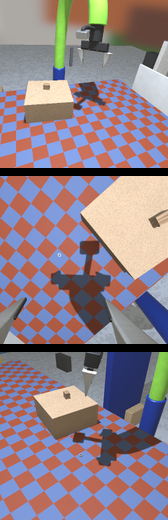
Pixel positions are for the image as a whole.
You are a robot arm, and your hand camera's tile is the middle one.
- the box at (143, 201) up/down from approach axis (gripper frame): up by 0.116 m
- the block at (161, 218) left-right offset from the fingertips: right by 0.158 m
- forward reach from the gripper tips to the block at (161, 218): 0.095 m
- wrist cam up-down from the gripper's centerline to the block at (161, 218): up by 0.088 m
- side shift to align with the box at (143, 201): right by 0.138 m
